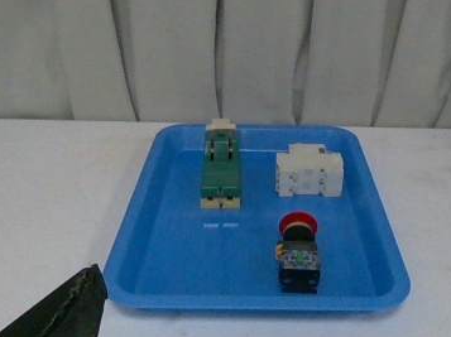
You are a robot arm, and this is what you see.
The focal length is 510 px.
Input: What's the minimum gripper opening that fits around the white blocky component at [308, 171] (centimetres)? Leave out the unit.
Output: 7.6
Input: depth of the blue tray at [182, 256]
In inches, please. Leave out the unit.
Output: 19.5
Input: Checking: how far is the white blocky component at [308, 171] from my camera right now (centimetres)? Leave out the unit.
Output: 57.1
